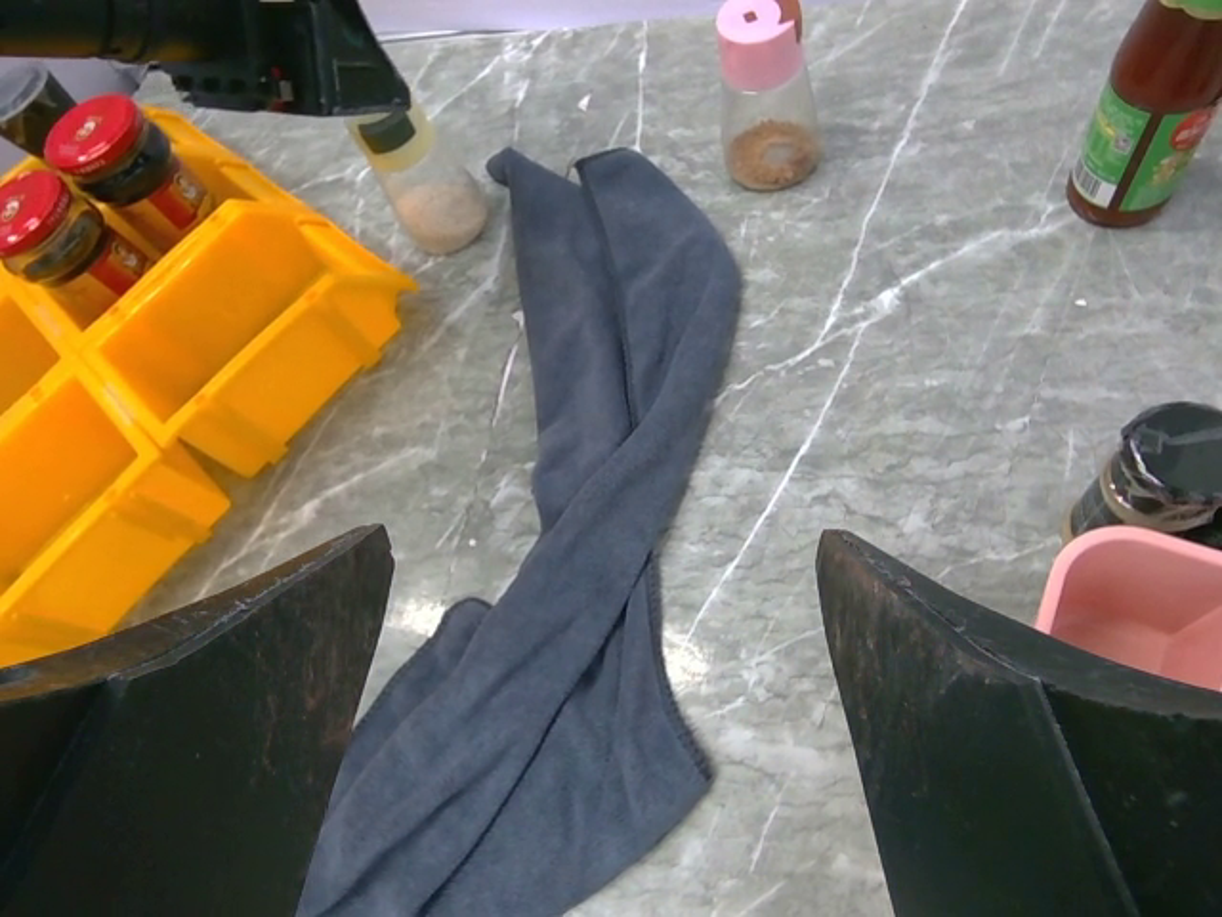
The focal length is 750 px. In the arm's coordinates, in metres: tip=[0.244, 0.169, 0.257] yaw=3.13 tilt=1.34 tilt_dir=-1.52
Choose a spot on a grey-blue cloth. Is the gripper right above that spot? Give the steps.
Grey-blue cloth: at (524, 759)
Where the gripper would land: (755, 711)
Offset right in the image ≈ -0.114 m
Offset up in the image ≈ -0.020 m
Image right, in the arm's axes = (cos(yaw), sin(yaw)) = (cos(3.13), sin(3.13)) = (-1.000, 0.012)
Image up, in the arm's axes = (-sin(yaw), cos(yaw)) = (-0.012, -1.000)
Move = offset right · image right + offset up · image up = -0.114 · (-1.000, 0.012) + (-0.020) · (-0.012, -1.000) = (0.114, 0.019) m
Goal = tip + move = (0.244, 0.169) + (0.114, 0.019) = (0.358, 0.188) m
Distance to move = √(0.114² + 0.019²) = 0.116 m
Lined up (within 0.02 m)? 0.116 ≥ 0.02, so no
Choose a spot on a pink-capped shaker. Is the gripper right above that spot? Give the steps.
Pink-capped shaker: at (770, 119)
Where the gripper would land: (755, 711)
Offset right in the image ≈ 0.040 m
Offset up in the image ≈ 0.334 m
Image right, in the arm's axes = (cos(yaw), sin(yaw)) = (cos(3.13), sin(3.13)) = (-1.000, 0.012)
Image up, in the arm's axes = (-sin(yaw), cos(yaw)) = (-0.012, -1.000)
Move = offset right · image right + offset up · image up = 0.040 · (-1.000, 0.012) + 0.334 · (-0.012, -1.000) = (-0.044, -0.334) m
Goal = tip + move = (0.244, 0.169) + (-0.044, -0.334) = (0.200, -0.165) m
Distance to move = √((-0.044)² + (-0.334)²) = 0.337 m
Lined up (within 0.02 m)? 0.337 ≥ 0.02, so no
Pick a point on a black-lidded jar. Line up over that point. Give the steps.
Black-lidded jar: at (1159, 482)
Where the gripper would land: (755, 711)
Offset right in the image ≈ 0.160 m
Offset up in the image ≈ 0.059 m
Image right, in the arm's axes = (cos(yaw), sin(yaw)) = (cos(3.13), sin(3.13)) = (-1.000, 0.012)
Image up, in the arm's axes = (-sin(yaw), cos(yaw)) = (-0.012, -1.000)
Move = offset right · image right + offset up · image up = 0.160 · (-1.000, 0.012) + 0.059 · (-0.012, -1.000) = (-0.161, -0.057) m
Goal = tip + move = (0.244, 0.169) + (-0.161, -0.057) = (0.083, 0.112) m
Distance to move = √((-0.161)² + (-0.057)²) = 0.171 m
Lined up to begin with (within 0.02 m)? 0.171 ≥ 0.02, so no
